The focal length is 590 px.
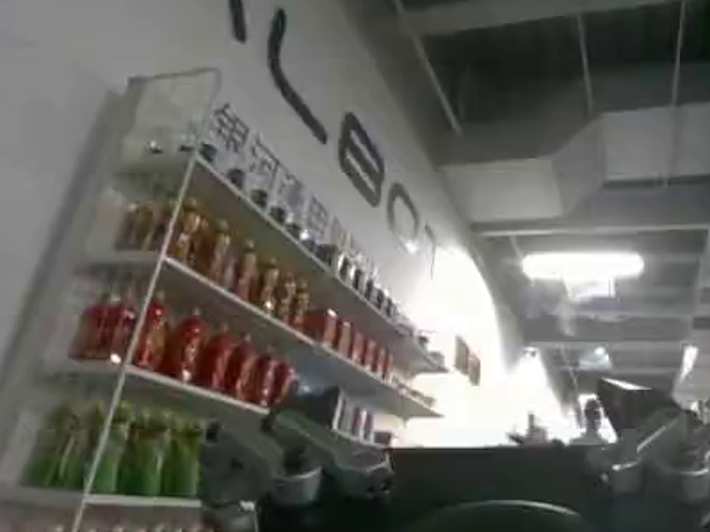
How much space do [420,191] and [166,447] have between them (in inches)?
137.87

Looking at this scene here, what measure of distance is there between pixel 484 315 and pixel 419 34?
11.689ft

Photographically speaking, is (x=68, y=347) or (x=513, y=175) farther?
(x=513, y=175)

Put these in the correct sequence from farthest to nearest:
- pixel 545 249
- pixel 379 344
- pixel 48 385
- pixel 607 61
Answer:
pixel 545 249 → pixel 607 61 → pixel 379 344 → pixel 48 385

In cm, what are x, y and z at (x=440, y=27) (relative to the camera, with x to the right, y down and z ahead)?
(61.8, -172.1, 418.1)

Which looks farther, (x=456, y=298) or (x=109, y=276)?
(x=456, y=298)

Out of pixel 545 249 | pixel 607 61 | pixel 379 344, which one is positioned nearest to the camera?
pixel 379 344

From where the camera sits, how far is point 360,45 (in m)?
3.941

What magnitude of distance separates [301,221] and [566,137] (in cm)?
272.4

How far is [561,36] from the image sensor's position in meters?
4.553

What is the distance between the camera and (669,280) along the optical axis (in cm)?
694.5

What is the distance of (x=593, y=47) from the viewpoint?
4.545 metres

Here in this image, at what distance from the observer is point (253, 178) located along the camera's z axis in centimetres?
216.8

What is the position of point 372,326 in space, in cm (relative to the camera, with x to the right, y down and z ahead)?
(10.7, 33.2, 328.1)

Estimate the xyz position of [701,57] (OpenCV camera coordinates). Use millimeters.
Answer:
(2794, -1686, 4360)

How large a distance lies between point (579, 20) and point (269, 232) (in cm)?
321.4

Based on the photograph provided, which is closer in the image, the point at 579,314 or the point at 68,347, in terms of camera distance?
the point at 68,347

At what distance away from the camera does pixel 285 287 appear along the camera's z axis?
2453 millimetres

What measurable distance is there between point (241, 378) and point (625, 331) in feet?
21.747

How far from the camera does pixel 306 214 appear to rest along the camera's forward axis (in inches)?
128.25

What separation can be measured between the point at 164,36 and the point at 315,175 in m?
1.176

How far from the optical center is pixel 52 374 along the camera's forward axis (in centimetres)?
177.4

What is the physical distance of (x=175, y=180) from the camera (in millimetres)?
1948
